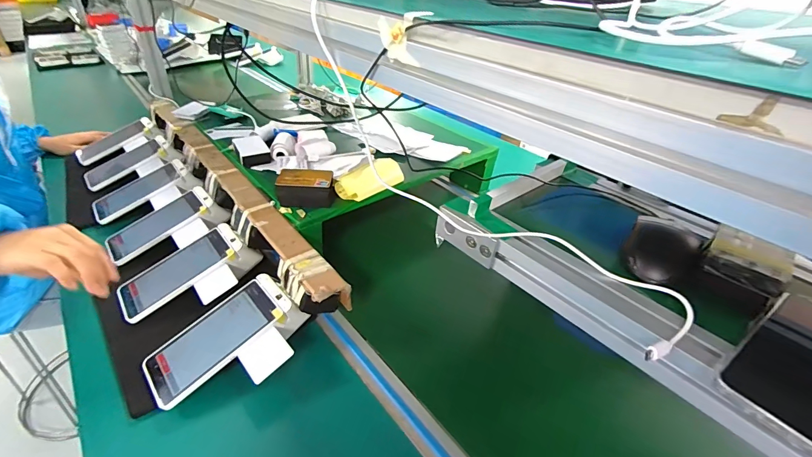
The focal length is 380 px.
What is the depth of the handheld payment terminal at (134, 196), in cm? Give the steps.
Edges: (94, 215), (186, 168)
Real size ~ 21.6 cm
Size in the image = sqrt((186 - 94)**2 + (215 - 168)**2) = 103 px
Depth = focal length * real size / size in the image = 380 * 21.6 / 103 = 79.7 cm
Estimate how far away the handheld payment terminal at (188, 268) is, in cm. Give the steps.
Edges: (121, 310), (239, 239)
Real size ~ 21.5 cm
Size in the image = sqrt((239 - 121)**2 + (310 - 239)**2) = 138 px
Depth = focal length * real size / size in the image = 380 * 21.5 / 138 = 59.2 cm
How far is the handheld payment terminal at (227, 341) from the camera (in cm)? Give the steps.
Edges: (156, 404), (293, 304)
Real size ~ 22.2 cm
Size in the image = sqrt((293 - 156)**2 + (404 - 304)**2) = 170 px
Depth = focal length * real size / size in the image = 380 * 22.2 / 170 = 49.6 cm
